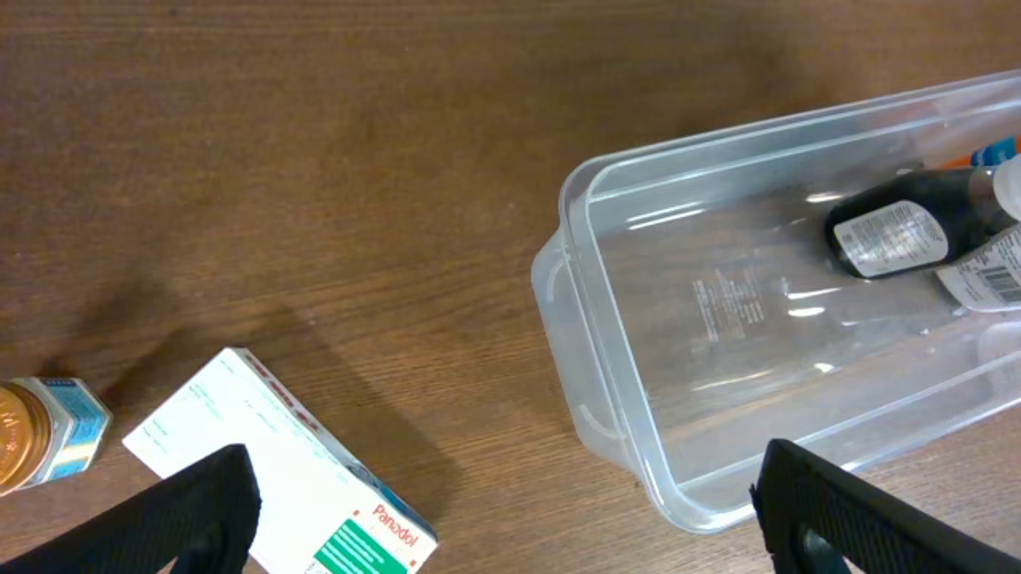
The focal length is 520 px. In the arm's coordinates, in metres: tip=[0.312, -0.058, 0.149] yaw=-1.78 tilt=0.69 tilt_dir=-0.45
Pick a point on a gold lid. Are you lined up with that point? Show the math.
Gold lid: pixel (26, 447)
Where the gripper would land if lowered straight down: (444, 426)
Gap right in the image ≈ -0.143 m
Gap up in the image ≈ -0.005 m
Image right, in the arm's axes = (cos(yaw), sin(yaw)) = (cos(-1.78), sin(-1.78)) = (-0.208, -0.978)
Image up, in the arm's axes = (-sin(yaw), cos(yaw)) = (0.978, -0.208)
Move = gap right · image right + gap up · image up = -0.143 · (-0.208, -0.978) + (-0.005) · (0.978, -0.208) = (0.025, 0.141) m
Goal = tip + move = (0.312, -0.058) + (0.025, 0.141) = (0.337, 0.083) m
Distance to move = √(0.025² + 0.141²) = 0.143 m
Lined up (within 0.02 m)? 0.143 ≥ 0.02, so no
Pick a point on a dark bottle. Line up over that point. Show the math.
Dark bottle: pixel (905, 225)
Where the gripper would land if lowered straight down: (444, 426)
Gap right in the image ≈ 0.224 m
Gap up in the image ≈ 0.100 m
Image right, in the arm's axes = (cos(yaw), sin(yaw)) = (cos(-1.78), sin(-1.78)) = (-0.208, -0.978)
Image up, in the arm's axes = (-sin(yaw), cos(yaw)) = (0.978, -0.208)
Move = gap right · image right + gap up · image up = 0.224 · (-0.208, -0.978) + 0.100 · (0.978, -0.208) = (0.051, -0.240) m
Goal = tip + move = (0.312, -0.058) + (0.051, -0.240) = (0.363, -0.298) m
Distance to move = √(0.051² + (-0.240)²) = 0.245 m
Lined up already (within 0.02 m)? 0.245 ≥ 0.02, so no
